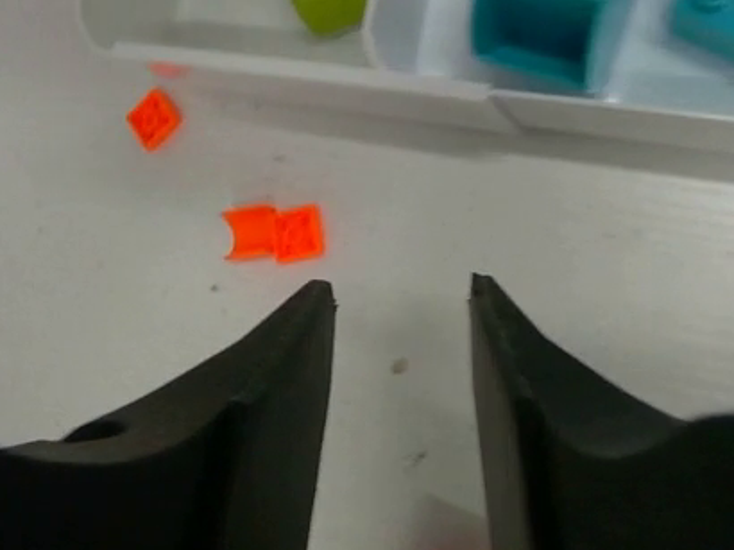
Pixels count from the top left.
[request] Assuming the camera doesn't move, which way should the small orange brick near [154, 117] be pushed sideways so it sits in the horizontal centre of the image?
[reply] Right
[request] Is a finger opening of 4cm too small for the small orange brick near [154, 117]?
[reply] No
